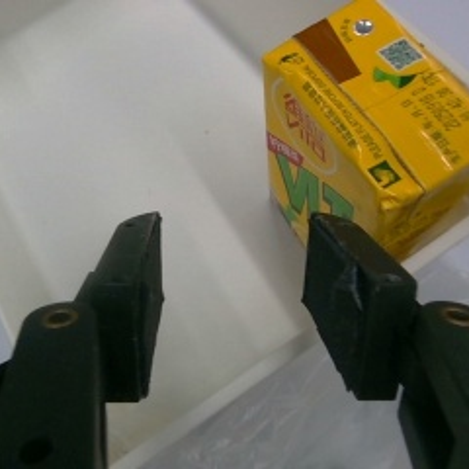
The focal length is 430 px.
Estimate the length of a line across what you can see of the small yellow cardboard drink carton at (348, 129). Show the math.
Actual size ~ 7.4 cm
Edges: (268, 51), (439, 217)
Size in pixels = sqrt((439 - 268)**2 + (217 - 51)**2) = 238 px
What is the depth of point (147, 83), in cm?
26.6
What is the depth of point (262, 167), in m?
0.23
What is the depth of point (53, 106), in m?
0.27
